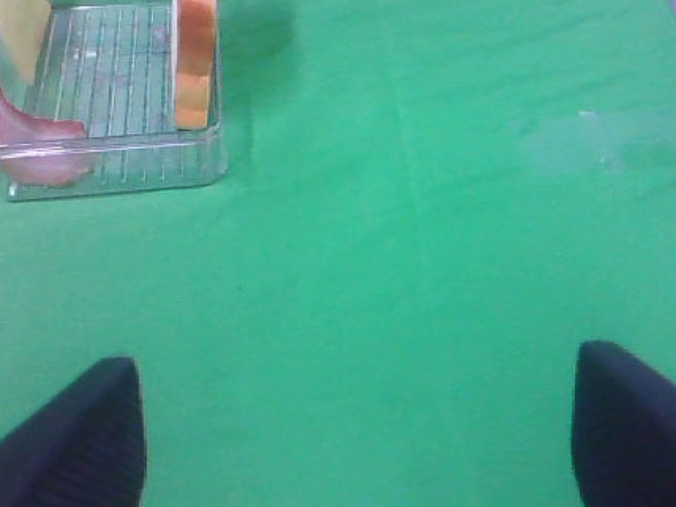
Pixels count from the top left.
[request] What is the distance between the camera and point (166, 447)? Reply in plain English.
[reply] From the viewpoint of this photo, point (166, 447) is 0.360 m away.
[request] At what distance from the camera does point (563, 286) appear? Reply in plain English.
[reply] The camera depth at point (563, 286) is 0.409 m.
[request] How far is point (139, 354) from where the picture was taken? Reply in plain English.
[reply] Point (139, 354) appears at a camera distance of 0.387 m.
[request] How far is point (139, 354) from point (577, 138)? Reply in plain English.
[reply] The estimated distance from point (577, 138) to point (139, 354) is 0.279 m.
